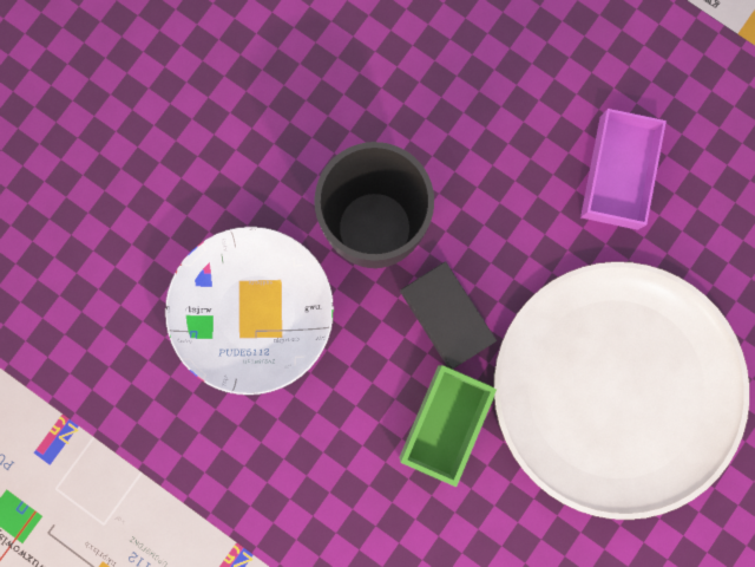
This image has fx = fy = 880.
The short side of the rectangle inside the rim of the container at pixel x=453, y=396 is 40 millimetres.
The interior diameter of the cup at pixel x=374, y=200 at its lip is 77 millimetres.
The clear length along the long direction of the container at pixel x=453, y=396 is 75 millimetres.
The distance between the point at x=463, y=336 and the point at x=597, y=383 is 124 millimetres.
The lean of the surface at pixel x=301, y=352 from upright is 46 degrees.
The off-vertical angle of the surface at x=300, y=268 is 45 degrees.
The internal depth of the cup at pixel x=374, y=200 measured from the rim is 121 millimetres.
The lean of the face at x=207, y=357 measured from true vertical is 44 degrees.
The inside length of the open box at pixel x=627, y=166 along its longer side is 87 millimetres.
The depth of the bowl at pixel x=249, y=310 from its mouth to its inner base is 43 millimetres.
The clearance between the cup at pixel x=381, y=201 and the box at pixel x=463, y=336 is 20 millimetres.
